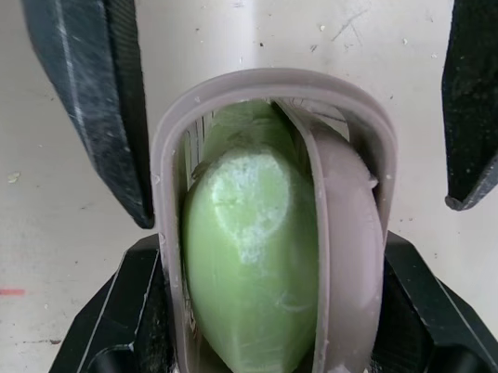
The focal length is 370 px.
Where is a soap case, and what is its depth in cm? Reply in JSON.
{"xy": [358, 200], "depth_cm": 5.7}
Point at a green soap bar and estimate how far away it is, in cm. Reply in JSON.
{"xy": [248, 224], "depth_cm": 5.8}
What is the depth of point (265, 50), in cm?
13.8
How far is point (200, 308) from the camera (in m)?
0.066
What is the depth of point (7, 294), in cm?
14.1
